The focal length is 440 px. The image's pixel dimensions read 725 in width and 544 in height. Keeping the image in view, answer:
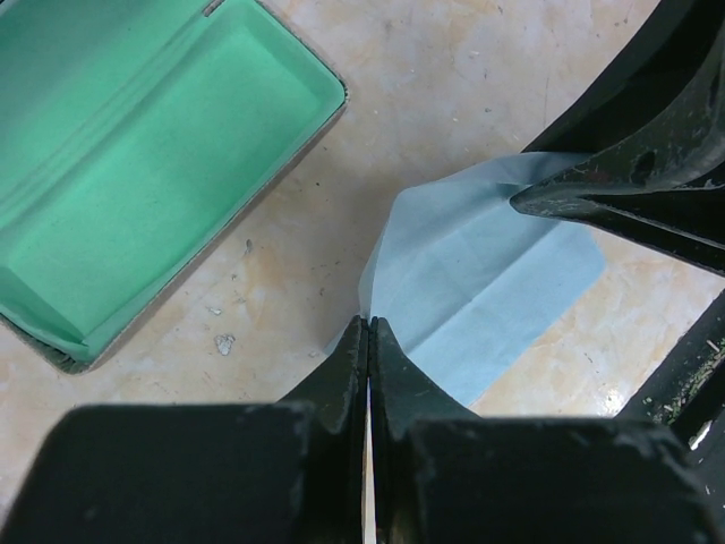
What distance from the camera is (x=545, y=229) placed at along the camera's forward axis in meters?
0.22

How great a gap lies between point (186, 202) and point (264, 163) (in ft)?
0.12

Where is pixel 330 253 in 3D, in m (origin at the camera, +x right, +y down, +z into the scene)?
(-0.017, -0.009, 0.200)

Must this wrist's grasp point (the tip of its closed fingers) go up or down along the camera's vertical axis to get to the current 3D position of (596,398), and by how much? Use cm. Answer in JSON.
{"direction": "down", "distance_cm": 4.4}

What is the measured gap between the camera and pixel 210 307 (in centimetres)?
19.2

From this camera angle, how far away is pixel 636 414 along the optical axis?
0.802 feet

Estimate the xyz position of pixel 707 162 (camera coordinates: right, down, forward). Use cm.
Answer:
(6.0, -1.9, 7.7)

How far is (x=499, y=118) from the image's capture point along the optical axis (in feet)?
0.70

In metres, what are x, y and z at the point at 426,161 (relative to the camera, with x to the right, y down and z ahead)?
(0.027, -0.052, 0.208)

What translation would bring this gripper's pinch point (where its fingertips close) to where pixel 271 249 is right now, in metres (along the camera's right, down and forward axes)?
(-0.044, -0.029, 0.047)

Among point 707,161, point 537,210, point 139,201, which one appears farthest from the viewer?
point 139,201

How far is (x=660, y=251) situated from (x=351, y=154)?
0.13 meters

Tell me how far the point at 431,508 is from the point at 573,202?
13.7cm

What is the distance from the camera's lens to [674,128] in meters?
0.09

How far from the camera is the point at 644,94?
121 millimetres

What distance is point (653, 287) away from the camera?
22.7 centimetres

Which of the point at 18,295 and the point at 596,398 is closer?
the point at 18,295

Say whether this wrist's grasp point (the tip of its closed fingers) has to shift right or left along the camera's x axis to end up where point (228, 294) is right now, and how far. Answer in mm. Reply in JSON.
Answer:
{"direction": "left", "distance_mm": 62}

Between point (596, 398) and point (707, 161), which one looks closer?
point (707, 161)

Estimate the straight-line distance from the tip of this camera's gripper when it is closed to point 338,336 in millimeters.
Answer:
54

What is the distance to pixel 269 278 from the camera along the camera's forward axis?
19.6 centimetres

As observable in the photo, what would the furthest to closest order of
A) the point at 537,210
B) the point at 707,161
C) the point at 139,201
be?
the point at 139,201 → the point at 537,210 → the point at 707,161

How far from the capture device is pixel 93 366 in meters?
0.18

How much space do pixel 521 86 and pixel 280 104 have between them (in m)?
0.12

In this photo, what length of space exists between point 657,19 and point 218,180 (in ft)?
0.53

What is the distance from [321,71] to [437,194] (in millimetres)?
72
